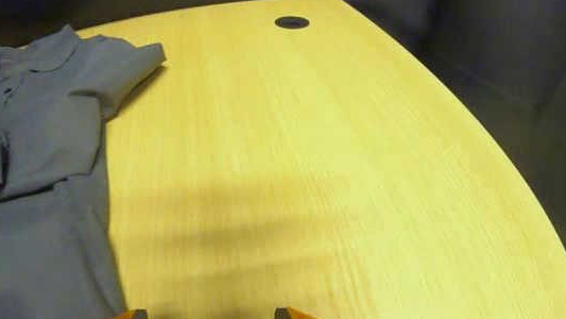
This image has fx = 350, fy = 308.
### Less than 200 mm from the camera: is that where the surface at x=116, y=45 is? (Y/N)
N.

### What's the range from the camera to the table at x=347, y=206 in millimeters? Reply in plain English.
Close to 256 mm.

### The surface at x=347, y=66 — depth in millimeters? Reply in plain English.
Looks like 404 mm.

